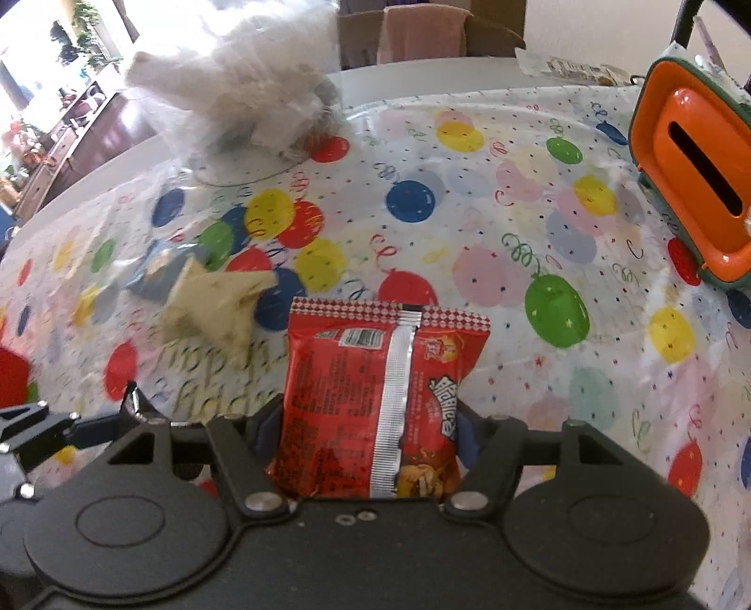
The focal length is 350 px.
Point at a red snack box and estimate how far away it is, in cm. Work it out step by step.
Position in the image: (374, 373)
Endpoints: (285, 391), (456, 411)
Size in pixels = sqrt((456 - 285)**2 + (411 - 391)**2) = 172 px
Physical size ~ 6.5 cm
Distance = focal length * physical size / size in pixels = 350 * 6.5 / 172 = 13.2 cm
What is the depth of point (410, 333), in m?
0.141
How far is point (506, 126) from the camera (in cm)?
29.5
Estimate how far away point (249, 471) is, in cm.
6.6
